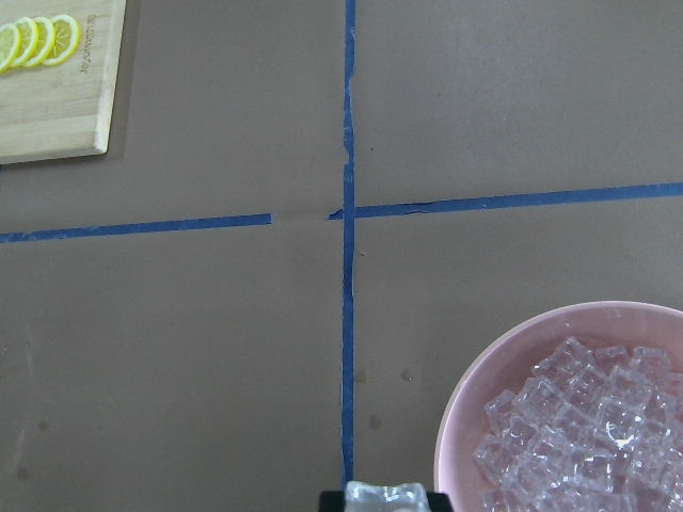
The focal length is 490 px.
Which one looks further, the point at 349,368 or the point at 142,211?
the point at 142,211

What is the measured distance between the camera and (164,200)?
48.1 centimetres

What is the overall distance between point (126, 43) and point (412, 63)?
1.031 ft

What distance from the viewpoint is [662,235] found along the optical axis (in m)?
0.370

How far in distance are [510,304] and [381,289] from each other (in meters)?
0.103

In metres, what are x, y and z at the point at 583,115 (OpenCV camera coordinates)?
(0.195, -0.113, 0.401)

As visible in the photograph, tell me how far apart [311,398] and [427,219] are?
17.8cm

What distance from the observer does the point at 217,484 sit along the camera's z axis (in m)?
0.413

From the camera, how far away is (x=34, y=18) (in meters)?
0.542

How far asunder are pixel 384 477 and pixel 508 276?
18.4 cm

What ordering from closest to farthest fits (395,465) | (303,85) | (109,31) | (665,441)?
(665,441) < (395,465) < (303,85) < (109,31)

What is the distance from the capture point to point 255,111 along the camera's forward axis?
477mm

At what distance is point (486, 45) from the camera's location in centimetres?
43.3

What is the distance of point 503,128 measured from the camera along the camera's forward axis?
415 millimetres

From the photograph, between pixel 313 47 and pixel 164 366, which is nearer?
pixel 164 366

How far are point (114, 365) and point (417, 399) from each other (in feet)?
0.917

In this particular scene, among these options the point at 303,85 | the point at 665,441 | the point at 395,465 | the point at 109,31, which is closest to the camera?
the point at 665,441

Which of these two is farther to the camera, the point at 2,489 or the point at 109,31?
the point at 109,31

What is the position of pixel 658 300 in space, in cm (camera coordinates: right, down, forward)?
(23.2, 3.4, 36.1)

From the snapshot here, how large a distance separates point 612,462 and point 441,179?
0.239 metres

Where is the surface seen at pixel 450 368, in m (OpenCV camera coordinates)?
(0.085, 0.089, 0.386)

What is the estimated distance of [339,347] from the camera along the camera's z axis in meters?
0.411

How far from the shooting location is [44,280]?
1.628ft
